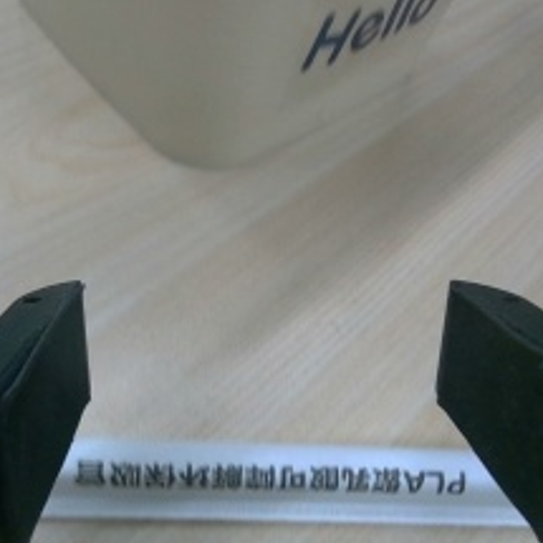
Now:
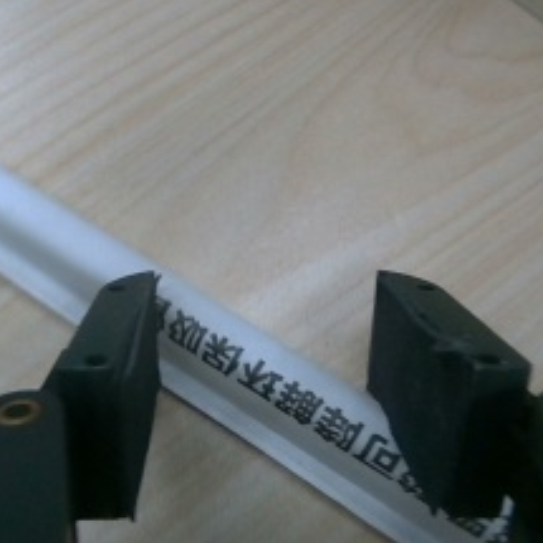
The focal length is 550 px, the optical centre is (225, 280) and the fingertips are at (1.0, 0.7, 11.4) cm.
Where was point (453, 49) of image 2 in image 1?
[61, 137]
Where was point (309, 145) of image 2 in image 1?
out of view
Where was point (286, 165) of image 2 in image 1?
out of view
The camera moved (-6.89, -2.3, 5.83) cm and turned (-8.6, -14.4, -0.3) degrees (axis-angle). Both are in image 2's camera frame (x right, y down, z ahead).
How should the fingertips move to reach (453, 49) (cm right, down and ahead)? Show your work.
Same point in image 1: (61, 137)
Lens distortion: small
Without the rotation = (61, 137) rotated by (8.6, 14.4, 0.3) degrees = (201, 52)
Parallax in x = 201 - 453 = -252 px
Pixels from centre = 201 - 225 = -24 px
Depth = (focal length * move right - pixels from centre * move ahead) / parallax = (550 * (-6.89) - (-24) * 5.83) / (-252) = (-3789.5 - (-139.92)) / (-252) = -3649.58 / (-252) = 14.5 cm
Right of the camera = (x - centre x) * depth / focal length = (453 - 225) * 14.5 / 550 = 6.0 cm
Down from the camera = (y - centre y) * depth / focal length = (49 - 280) * 14.5 / 550 = -6.1 cm
From the fingertips = (right, down, depth) - fingertips = (6.0, -6.1, 14.5) - (1.0, 0.7, 11.4) = (5.0, -6.8, 3.1) cm
Between the fingers? no
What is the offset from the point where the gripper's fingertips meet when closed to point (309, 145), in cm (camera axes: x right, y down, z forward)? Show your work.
Same point in image 1: out of view, so can't triangulate
Depth ≈ 13.4 cm
Right of the camera = (x - centre x) * depth / focal length = (309 - 225) * 13.4 / 550 = 2.0 cm
Down from the camera = (y - centre y) * depth / focal length = (145 - 280) * 13.4 / 550 = -3.3 cm
From the fingertips = (right, down, depth) - fingertips = (2.0, -3.3, 13.4) - (1.0, 0.7, 11.4) = (1.0, -4.0, 2.0) cm
Between the fingers? no
